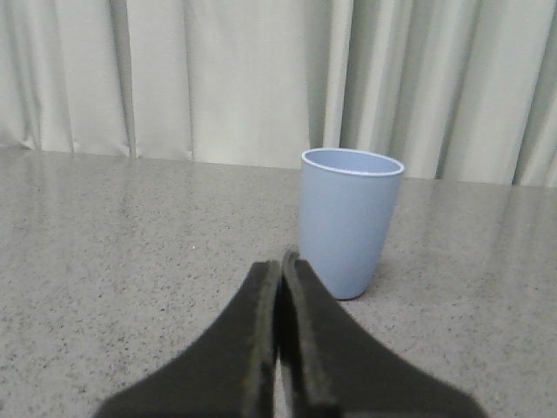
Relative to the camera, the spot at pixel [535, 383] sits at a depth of 0.264 m.
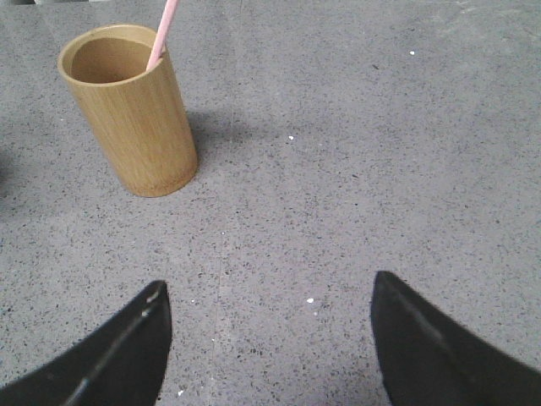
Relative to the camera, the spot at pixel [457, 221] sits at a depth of 0.360 m.
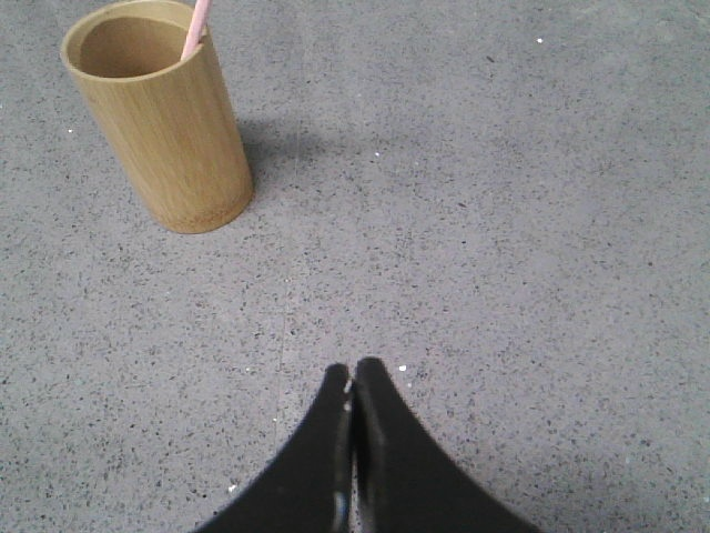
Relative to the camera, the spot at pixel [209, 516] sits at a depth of 0.278 m.
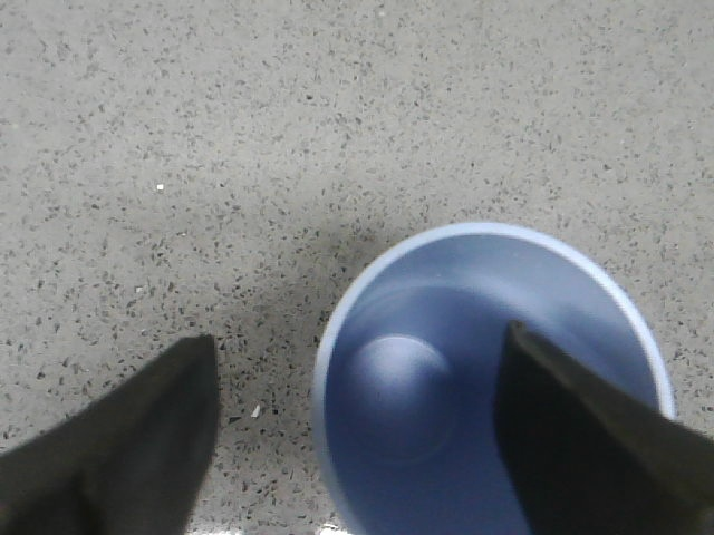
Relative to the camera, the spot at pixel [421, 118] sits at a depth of 0.250 m.
